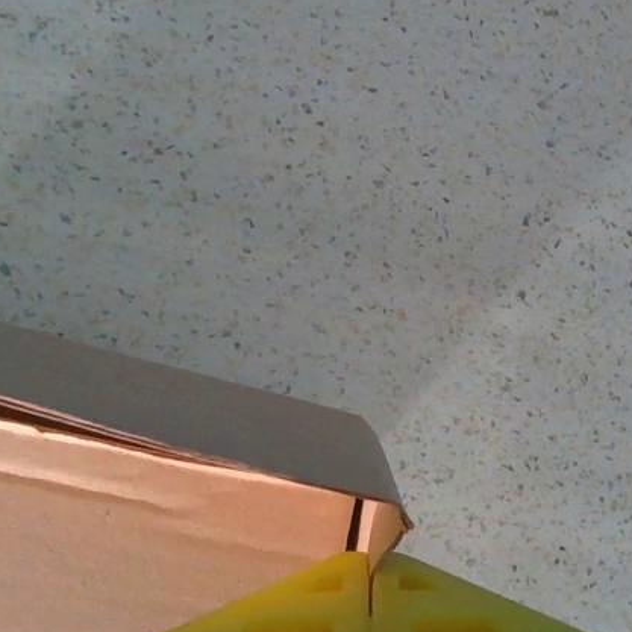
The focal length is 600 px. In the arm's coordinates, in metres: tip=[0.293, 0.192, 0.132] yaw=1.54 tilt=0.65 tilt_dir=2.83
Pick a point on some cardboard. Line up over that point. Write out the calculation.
Cardboard: at (78, 497)
Where the gripper would land: (298, 515)
Error right in the image ≈ -0.048 m
Error up in the image ≈ 0.013 m
Image right, in the arm's axes = (cos(yaw), sin(yaw)) = (cos(1.54), sin(1.54)) = (0.031, 1.000)
Image up, in the arm's axes = (-sin(yaw), cos(yaw)) = (-1.000, 0.031)
Move = error right × image right + error up × image up = -0.048 × (0.031, 1.000) + 0.013 × (-1.000, 0.031) = (-0.014, -0.048) m
Target = tip + move = (0.293, 0.192) + (-0.014, -0.048) = (0.279, 0.144) m
Distance to move = √((-0.014)² + (-0.048)²) = 0.050 m
Lined up before moving (within 0.02 m)? 0.050 ≥ 0.02, so no
